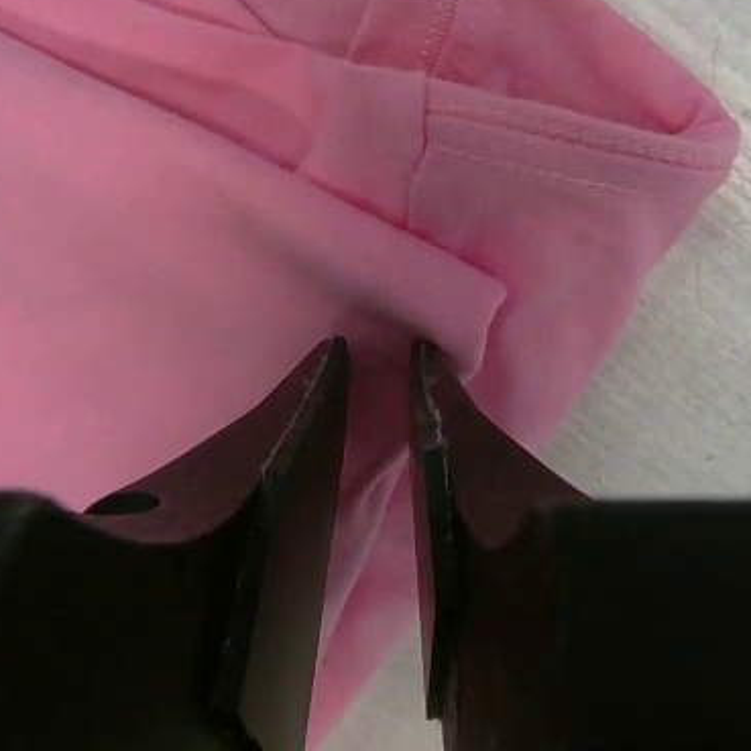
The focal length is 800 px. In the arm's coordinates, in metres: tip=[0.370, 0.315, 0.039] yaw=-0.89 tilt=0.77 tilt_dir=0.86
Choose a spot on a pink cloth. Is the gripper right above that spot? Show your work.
Pink cloth: at (98, 155)
Where the gripper would land: (381, 357)
Gap right in the picture ≈ -0.054 m
Gap up in the picture ≈ 0.038 m
Picture right, in the arm's axes = (cos(yaw), sin(yaw)) = (cos(-0.89), sin(-0.89)) = (0.629, -0.777)
Picture up, in the arm's axes = (-sin(yaw), cos(yaw)) = (0.777, 0.629)
Move = gap right × picture right + gap up × picture up = -0.054 × (0.629, -0.777) + 0.038 × (0.777, 0.629) = (-0.004, 0.066) m
New position = tip + move = (0.370, 0.315) + (-0.004, 0.066) = (0.366, 0.381) m
Distance to move = √((-0.004)² + 0.066²) = 0.066 m
Lined up (within 0.02 m)? 0.066 ≥ 0.02, so no
